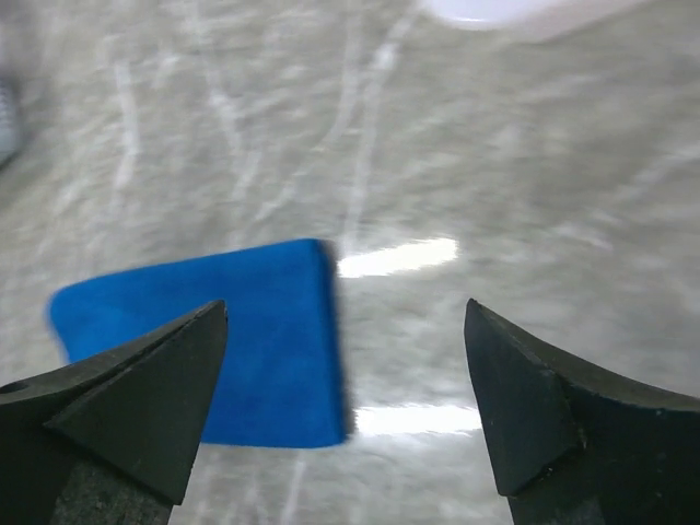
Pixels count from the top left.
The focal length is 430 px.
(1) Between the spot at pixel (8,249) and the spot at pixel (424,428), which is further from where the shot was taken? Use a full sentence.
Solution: Of the spot at pixel (424,428) and the spot at pixel (8,249), the one with the larger depth is the spot at pixel (8,249).
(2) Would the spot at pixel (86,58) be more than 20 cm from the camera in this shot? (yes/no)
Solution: yes
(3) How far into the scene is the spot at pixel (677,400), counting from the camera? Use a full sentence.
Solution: The distance from the camera to the spot at pixel (677,400) is 7.0 cm.
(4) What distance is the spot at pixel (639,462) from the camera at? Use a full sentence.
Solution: The camera is separated from the spot at pixel (639,462) by 5.6 cm.
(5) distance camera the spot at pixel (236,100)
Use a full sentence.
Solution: Seen from the camera, the spot at pixel (236,100) lies at a depth of 35.4 cm.
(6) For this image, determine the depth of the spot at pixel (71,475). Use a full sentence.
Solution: The depth at the spot at pixel (71,475) is 7.0 cm.
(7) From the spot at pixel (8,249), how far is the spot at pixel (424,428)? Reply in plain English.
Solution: Straight-line distance, the spot at pixel (8,249) to the spot at pixel (424,428): 52.4 cm.
